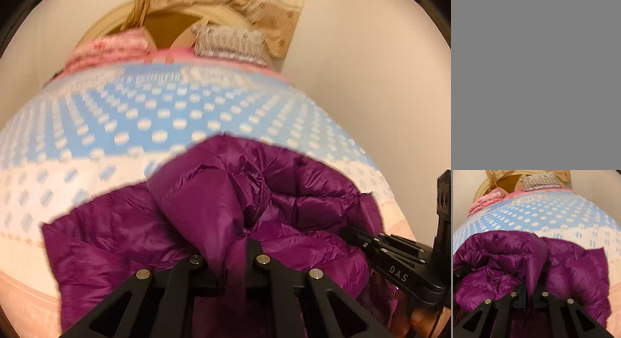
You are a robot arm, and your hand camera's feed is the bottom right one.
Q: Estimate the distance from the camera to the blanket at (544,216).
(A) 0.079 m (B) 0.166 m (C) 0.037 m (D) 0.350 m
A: (D) 0.350 m
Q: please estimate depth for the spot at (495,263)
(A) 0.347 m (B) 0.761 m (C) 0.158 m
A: (C) 0.158 m
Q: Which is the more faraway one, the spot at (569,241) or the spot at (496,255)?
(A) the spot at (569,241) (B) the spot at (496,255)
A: (A) the spot at (569,241)
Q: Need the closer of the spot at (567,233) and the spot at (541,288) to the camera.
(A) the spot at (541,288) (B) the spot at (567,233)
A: (A) the spot at (541,288)
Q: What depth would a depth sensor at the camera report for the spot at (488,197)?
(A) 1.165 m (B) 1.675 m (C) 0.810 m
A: (C) 0.810 m
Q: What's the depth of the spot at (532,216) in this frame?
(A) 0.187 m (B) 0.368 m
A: (B) 0.368 m
